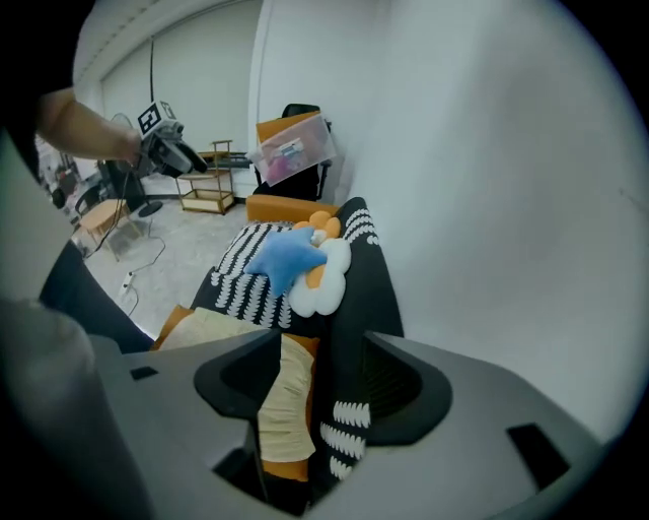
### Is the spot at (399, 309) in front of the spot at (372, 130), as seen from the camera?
Yes.

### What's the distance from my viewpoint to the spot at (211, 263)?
About 110.2cm.

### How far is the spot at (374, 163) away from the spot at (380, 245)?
About 48.3cm.

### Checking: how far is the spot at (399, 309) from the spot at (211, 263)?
About 134.4cm.

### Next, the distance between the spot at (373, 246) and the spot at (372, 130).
About 82.6cm.

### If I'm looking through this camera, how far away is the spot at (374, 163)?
About 69.0cm.

